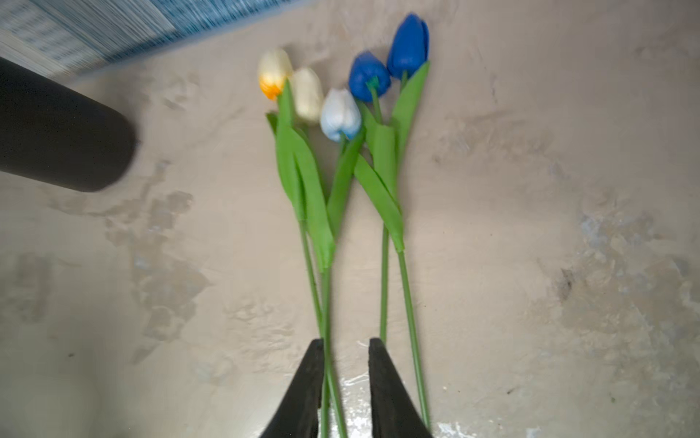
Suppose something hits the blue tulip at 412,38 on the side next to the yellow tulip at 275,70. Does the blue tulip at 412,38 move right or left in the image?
Right
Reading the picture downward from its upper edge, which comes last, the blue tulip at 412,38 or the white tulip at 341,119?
The white tulip
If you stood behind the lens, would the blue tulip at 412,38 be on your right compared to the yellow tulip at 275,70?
Yes
